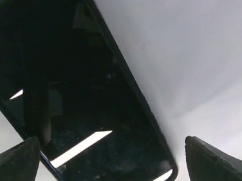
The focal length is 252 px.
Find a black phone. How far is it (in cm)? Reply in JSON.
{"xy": [63, 86], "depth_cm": 14.4}
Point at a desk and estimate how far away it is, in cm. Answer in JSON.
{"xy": [228, 35], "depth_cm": 13.9}
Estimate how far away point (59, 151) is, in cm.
16.4
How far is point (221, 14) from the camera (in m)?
0.13
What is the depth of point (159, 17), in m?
0.13
